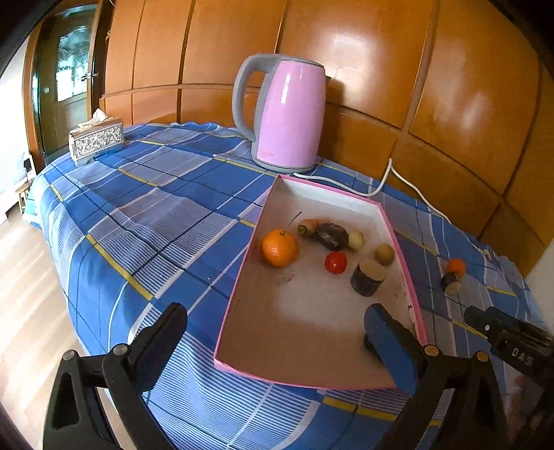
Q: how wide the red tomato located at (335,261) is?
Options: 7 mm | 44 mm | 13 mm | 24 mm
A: 24 mm
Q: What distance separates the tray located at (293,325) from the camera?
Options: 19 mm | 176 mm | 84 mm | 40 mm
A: 176 mm
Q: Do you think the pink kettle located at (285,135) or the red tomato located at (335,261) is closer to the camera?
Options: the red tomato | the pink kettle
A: the red tomato
